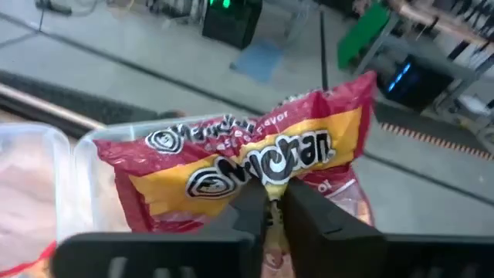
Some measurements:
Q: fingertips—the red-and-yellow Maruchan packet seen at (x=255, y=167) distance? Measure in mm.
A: The gap is 19 mm.
